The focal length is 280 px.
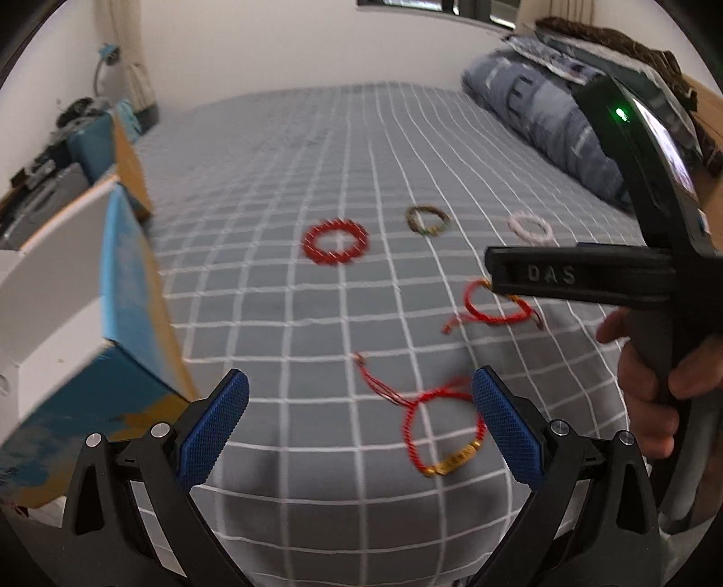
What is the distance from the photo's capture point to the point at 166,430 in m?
0.06

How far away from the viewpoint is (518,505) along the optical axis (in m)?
0.12

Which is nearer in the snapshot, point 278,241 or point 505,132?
point 278,241

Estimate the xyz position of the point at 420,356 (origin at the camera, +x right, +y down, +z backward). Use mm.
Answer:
(47, 46, -210)

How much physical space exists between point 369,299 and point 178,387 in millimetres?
174

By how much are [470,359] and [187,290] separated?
281mm

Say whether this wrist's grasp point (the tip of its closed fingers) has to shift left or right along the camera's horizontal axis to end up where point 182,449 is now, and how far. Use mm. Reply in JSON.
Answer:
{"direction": "left", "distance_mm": 50}

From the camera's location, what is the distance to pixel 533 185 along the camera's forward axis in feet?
1.46

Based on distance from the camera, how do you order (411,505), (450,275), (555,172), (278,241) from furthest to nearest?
(555,172), (278,241), (450,275), (411,505)

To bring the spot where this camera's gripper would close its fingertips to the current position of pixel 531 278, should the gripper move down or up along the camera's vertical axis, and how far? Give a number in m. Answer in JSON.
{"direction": "up", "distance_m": 0.042}

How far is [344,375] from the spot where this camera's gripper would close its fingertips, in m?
0.07

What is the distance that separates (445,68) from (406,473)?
4.353 feet

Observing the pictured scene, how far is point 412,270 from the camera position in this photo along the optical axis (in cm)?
27.2

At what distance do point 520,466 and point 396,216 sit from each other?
12.46 inches

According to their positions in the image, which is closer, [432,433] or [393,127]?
[432,433]

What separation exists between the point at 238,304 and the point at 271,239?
3.90 inches

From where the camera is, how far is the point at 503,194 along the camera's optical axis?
15.79 inches

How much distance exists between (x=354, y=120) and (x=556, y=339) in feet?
2.52

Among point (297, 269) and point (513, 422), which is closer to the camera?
point (513, 422)

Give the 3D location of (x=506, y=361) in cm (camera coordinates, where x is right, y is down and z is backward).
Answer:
(12.3, 5.4, -20.4)

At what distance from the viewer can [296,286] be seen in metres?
0.26

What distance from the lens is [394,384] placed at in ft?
0.64

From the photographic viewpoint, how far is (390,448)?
0.16m

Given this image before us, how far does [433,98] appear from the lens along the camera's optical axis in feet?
2.72

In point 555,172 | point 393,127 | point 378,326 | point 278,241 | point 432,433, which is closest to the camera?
point 432,433

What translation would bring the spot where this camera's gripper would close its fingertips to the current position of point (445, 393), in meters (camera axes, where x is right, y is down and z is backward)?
(0.063, 0.036, -0.055)

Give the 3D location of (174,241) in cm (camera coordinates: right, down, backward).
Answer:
(-25.1, -7.5, -31.2)
